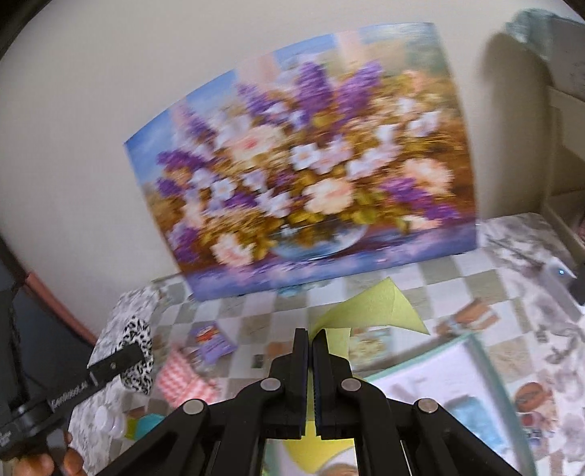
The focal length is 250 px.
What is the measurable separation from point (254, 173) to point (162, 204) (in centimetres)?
20.8

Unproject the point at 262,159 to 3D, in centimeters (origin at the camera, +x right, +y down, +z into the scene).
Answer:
(-4.7, -12.3, 37.2)

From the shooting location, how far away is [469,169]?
0.304 m

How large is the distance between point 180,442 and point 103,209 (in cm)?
74.3

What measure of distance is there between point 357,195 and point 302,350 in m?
0.306

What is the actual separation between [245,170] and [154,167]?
19.5cm

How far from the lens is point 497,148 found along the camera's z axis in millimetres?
332

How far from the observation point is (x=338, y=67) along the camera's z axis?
11.53 inches

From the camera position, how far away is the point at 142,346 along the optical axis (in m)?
0.179

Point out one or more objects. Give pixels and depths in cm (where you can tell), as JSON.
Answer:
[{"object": "yellow sponge", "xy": [314, 450], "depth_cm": 20.1}, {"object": "yellow-green cloth", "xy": [371, 308]}]

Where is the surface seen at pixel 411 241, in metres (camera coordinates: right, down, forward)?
(0.194, 0.002, 0.372)

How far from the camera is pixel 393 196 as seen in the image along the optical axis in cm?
35.2

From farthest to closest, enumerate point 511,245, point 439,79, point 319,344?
point 511,245
point 439,79
point 319,344

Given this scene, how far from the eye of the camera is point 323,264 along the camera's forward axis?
1.390 ft

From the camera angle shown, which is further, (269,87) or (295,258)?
(295,258)

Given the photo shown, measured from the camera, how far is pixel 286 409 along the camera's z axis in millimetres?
65

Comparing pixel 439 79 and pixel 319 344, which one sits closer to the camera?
pixel 319 344

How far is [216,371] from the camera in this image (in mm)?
371
